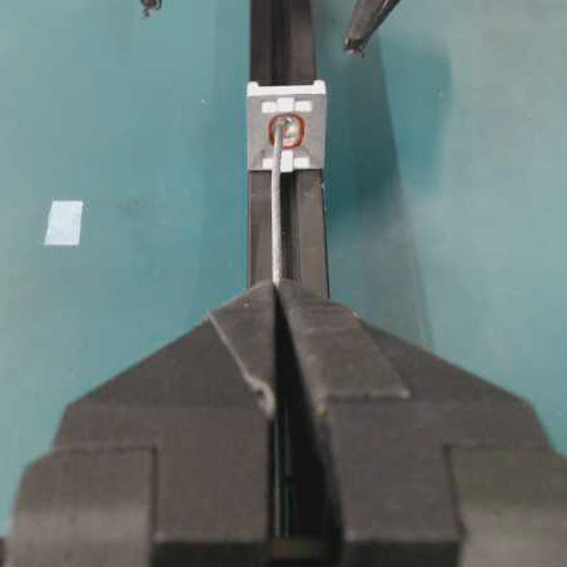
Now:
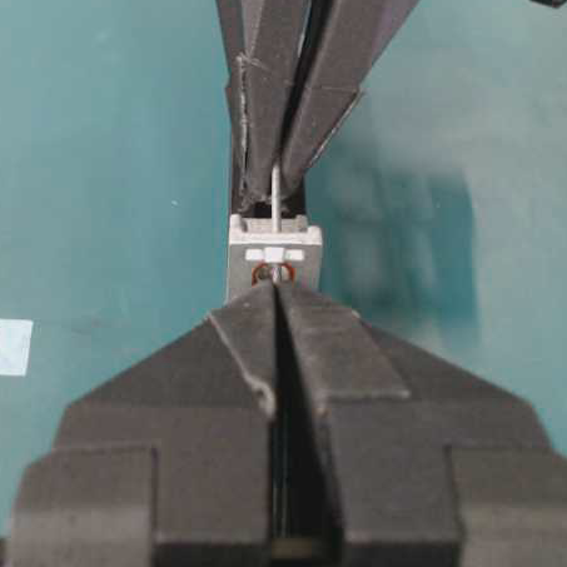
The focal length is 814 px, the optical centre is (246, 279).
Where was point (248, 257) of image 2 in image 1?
[264, 110]
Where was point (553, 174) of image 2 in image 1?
[548, 65]
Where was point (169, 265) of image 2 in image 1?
[200, 153]
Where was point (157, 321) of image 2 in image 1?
[190, 198]
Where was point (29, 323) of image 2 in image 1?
[79, 204]
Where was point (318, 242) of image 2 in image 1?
[323, 91]
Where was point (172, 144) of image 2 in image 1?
[199, 53]
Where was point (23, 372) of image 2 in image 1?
[76, 241]
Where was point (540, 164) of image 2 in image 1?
[536, 57]
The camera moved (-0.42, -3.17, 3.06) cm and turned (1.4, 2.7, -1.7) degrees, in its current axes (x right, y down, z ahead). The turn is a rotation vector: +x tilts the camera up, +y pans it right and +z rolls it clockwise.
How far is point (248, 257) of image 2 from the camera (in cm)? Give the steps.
Same point in image 1: (264, 110)
Lens distortion: small
With the camera's turn undone = (264, 110) rotated by (-1.4, -2.7, 1.7) degrees = (230, 131)
Parallax in y = 131 - 257 = -126 px
Pixels from centre = 131 - 279 = -148 px
Depth = (focal length * move down - pixels from centre * move ahead) / parallax = (814 * (-3.17) - (-148) * 3.06) / (-126) = (-2580.38 - (-452.88)) / (-126) = -2127.5 / (-126) = 16.9 cm
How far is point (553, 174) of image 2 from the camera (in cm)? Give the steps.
Same point in image 1: (548, 65)
Lens distortion: small
With the camera's turn undone = (548, 65) rotated by (-1.4, -2.7, 1.7) degrees = (509, 98)
Parallax in y = 98 - 174 = -76 px
Pixels from centre = 98 - 279 = -181 px
Depth = (focal length * move down - pixels from centre * move ahead) / parallax = (814 * (-3.17) - (-181) * 3.06) / (-76) = (-2580.38 - (-553.86)) / (-76) = -2026.52 / (-76) = 26.7 cm
